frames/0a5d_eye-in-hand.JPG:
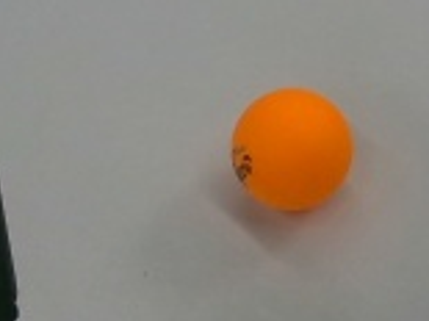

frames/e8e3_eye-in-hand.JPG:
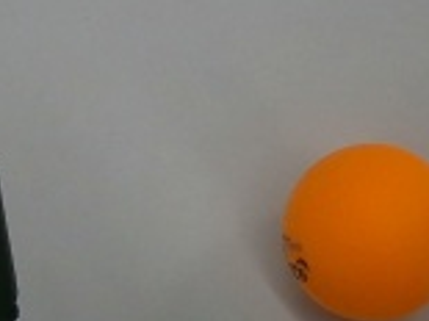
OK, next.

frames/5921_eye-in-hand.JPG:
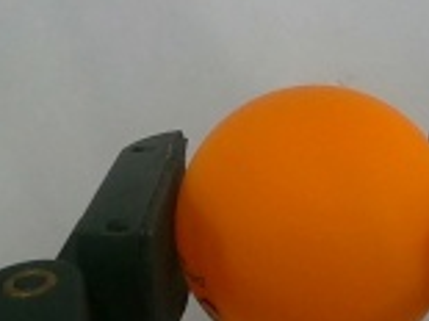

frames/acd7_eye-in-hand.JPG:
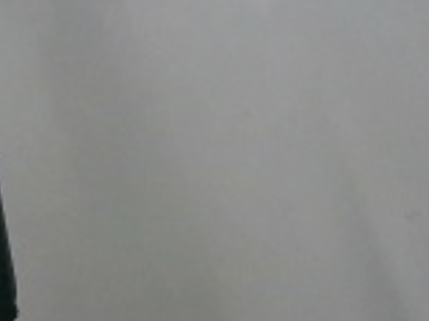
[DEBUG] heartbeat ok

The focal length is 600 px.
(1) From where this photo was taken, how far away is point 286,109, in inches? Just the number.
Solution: 8.4
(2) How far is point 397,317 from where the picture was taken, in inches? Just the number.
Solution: 7.4
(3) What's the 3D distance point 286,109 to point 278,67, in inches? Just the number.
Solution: 0.6
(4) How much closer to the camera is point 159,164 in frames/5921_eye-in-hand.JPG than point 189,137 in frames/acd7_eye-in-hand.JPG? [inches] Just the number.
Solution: 4.7
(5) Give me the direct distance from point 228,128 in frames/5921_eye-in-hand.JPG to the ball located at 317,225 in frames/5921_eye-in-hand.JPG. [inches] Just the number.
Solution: 0.8
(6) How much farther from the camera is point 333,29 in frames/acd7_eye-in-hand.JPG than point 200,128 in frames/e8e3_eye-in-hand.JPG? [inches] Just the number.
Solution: 1.8
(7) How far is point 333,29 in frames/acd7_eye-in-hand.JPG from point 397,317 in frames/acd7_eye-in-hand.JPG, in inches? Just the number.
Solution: 4.1
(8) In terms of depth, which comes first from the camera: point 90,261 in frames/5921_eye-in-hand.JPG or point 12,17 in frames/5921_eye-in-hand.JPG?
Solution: point 90,261 in frames/5921_eye-in-hand.JPG
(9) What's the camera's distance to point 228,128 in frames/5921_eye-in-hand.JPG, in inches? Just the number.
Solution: 3.7
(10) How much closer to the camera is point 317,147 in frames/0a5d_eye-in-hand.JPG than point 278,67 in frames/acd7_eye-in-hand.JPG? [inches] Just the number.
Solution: 1.2
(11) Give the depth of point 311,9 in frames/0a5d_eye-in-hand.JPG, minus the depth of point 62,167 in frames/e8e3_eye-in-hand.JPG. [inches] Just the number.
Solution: 3.9
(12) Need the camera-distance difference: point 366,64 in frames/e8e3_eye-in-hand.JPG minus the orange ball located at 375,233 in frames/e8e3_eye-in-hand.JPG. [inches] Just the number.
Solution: 2.0
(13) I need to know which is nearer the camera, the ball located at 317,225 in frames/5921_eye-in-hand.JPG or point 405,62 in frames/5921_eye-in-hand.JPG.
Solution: ball located at 317,225 in frames/5921_eye-in-hand.JPG
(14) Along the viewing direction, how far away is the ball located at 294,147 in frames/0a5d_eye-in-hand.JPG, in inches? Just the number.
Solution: 7.3
